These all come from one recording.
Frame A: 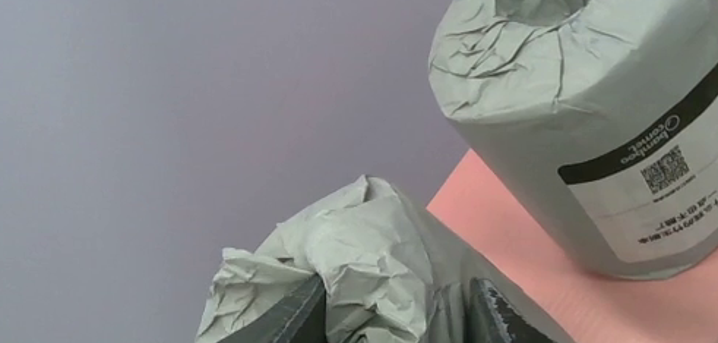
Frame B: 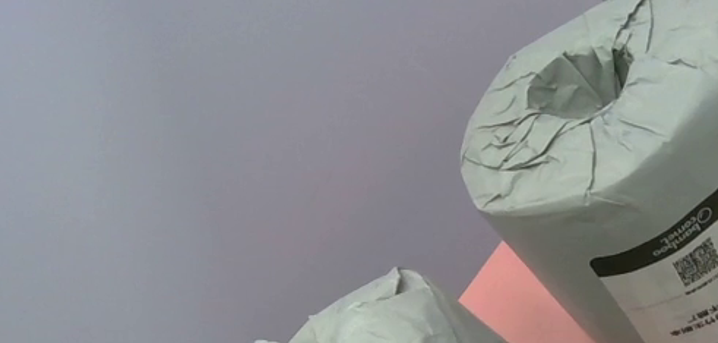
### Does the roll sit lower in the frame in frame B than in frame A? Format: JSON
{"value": "yes"}

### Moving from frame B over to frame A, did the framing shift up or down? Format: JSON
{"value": "down"}

